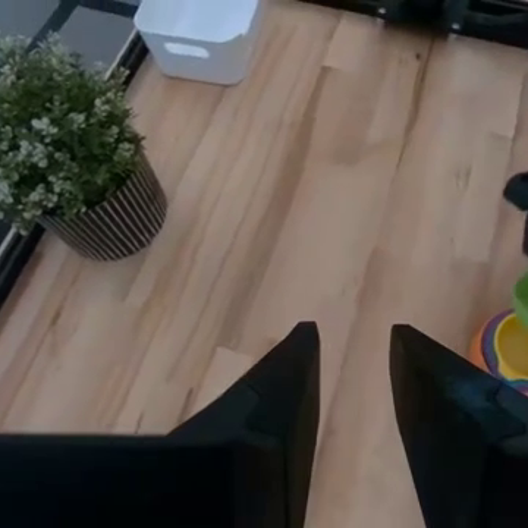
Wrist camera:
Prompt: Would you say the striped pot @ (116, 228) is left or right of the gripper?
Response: left

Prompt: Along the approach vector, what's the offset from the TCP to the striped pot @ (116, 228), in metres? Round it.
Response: 0.38 metres

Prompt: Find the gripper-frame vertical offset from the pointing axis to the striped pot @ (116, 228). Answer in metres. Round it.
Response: down: 0.07 metres

